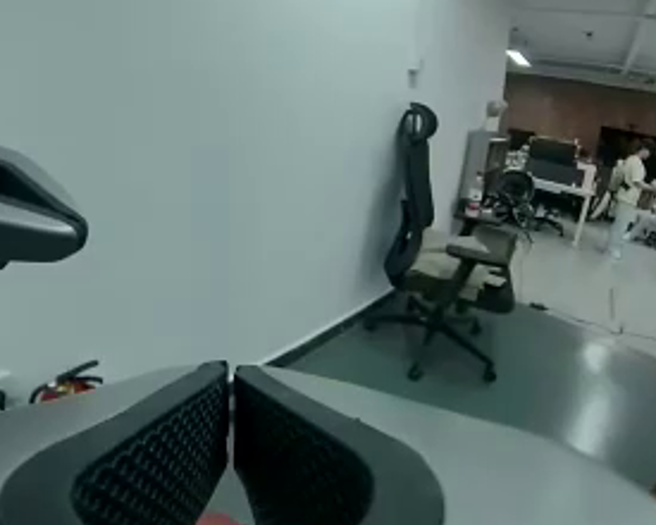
Input: Determine the distance from the spot at pixel <485, 304> to the spot at pixel <206, 256>.
Options: 114.0 centimetres | 164.0 centimetres
Output: 114.0 centimetres
Input: the spot at pixel <380, 70> further than 220 centimetres from cam
Options: Yes | No
Output: No
Input: Looking at this photo, is the spot at pixel <373, 280> farther from the camera than the spot at pixel <101, 127>?
Options: Yes | No
Output: Yes
Input: Give the 3D distance separating the spot at pixel <101, 127> and the spot at pixel <115, 137>.
Options: 1.6 centimetres | 2.6 centimetres | 4.1 centimetres | 1.0 centimetres
Output: 4.1 centimetres
Input: Does the spot at pixel <115, 137> sit beyond the 30 centimetres mark from the camera?
Options: Yes | No
Output: Yes
